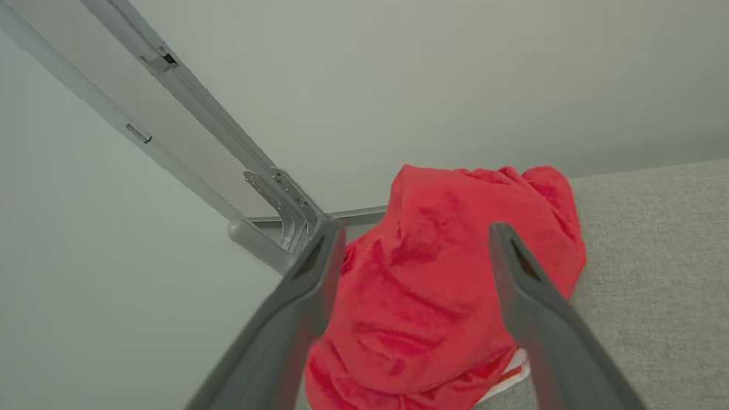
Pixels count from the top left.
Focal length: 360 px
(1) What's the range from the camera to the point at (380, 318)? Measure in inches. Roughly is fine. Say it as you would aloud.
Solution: eight inches
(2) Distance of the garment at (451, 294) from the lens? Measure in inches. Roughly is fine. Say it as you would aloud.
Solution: seven inches
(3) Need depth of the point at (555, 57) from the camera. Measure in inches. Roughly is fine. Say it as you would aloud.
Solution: seventeen inches
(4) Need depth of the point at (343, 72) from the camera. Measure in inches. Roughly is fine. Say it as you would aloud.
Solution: twenty-one inches
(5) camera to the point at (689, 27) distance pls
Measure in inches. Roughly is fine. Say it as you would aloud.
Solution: fourteen inches
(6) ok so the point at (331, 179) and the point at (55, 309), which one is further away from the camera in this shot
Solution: the point at (331, 179)
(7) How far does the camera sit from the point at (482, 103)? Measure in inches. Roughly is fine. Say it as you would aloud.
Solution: twenty inches
